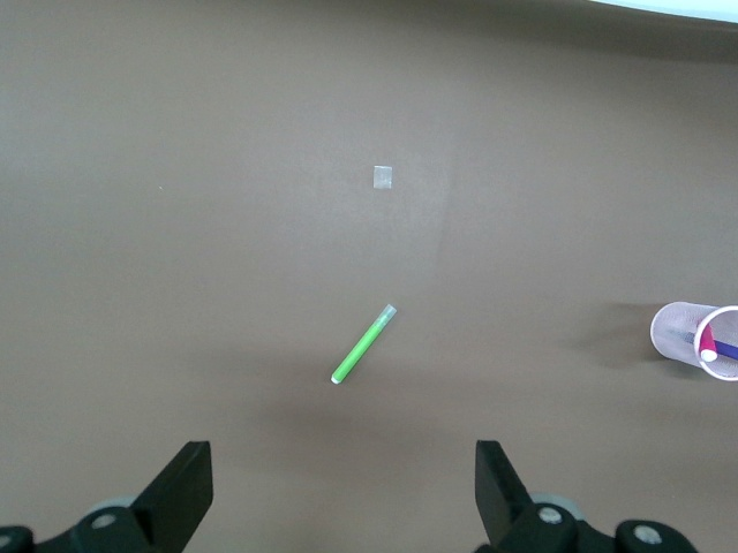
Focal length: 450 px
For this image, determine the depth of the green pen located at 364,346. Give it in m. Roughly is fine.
The green pen located at 364,346 sits about 0.61 m away.

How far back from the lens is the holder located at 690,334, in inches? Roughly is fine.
Somewhere near 21 in.

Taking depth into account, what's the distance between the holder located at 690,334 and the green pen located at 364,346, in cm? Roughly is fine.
Estimated: 41 cm.

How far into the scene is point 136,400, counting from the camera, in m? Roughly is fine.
Somewhere near 0.62 m.

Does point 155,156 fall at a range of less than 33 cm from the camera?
No.

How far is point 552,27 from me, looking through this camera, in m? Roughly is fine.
Roughly 0.59 m from the viewpoint.

